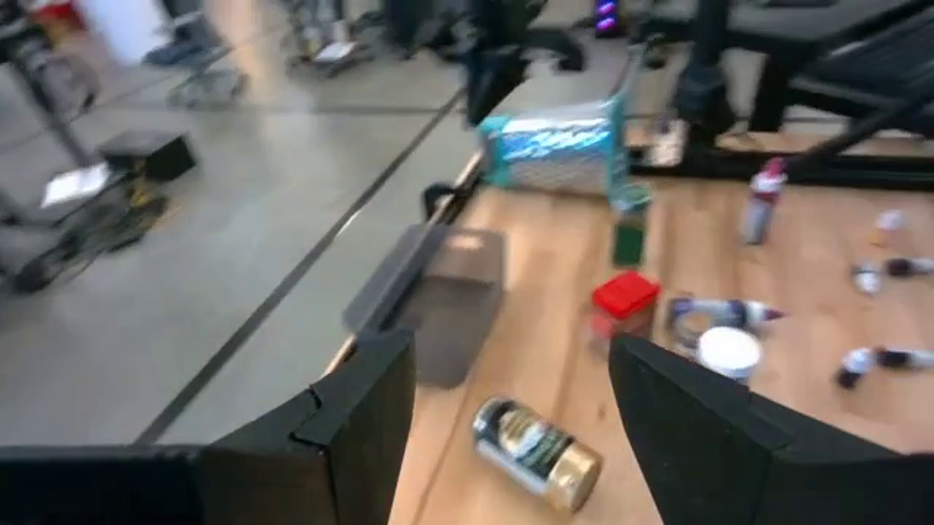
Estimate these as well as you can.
In the end effector's frame, what displacement reaches the container at 549,464? Roughly is fine.

Relative to the jaws and in their own frame, the container at 549,464 is 50 mm to the right, 215 mm down and 197 mm forward.

